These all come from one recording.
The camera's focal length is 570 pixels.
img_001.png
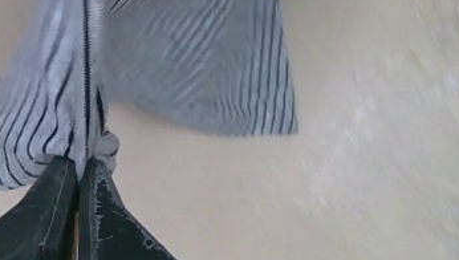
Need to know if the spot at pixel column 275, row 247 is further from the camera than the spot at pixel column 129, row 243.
Yes.

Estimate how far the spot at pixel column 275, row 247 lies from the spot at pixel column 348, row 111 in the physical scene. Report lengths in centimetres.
10.5

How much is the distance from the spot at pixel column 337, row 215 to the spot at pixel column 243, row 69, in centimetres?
11.9

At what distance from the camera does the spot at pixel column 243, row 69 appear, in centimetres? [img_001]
39.1

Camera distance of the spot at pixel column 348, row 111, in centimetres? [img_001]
41.8

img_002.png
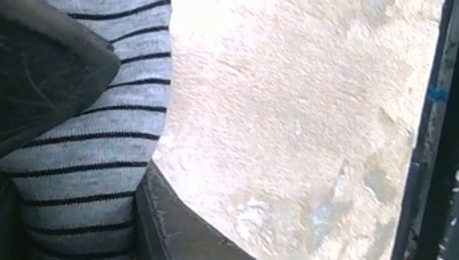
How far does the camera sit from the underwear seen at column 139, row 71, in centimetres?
11.8

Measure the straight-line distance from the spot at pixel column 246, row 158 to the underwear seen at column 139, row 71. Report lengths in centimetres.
6.8

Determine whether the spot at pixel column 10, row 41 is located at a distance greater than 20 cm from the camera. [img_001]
Yes.

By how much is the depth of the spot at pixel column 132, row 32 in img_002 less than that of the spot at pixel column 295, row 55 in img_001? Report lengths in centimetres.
29.3

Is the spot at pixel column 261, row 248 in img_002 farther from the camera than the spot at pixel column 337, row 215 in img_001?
No.

